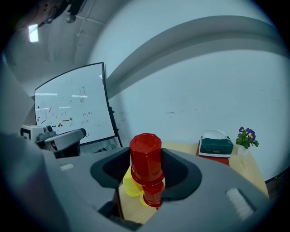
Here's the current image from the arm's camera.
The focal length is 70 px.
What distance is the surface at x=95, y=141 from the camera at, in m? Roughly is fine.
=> 0.60
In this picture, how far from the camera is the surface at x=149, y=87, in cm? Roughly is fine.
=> 55
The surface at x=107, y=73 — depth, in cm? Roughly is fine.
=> 64
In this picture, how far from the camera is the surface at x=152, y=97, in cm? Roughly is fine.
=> 56
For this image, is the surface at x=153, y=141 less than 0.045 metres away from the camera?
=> no
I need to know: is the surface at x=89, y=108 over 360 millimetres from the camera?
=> yes
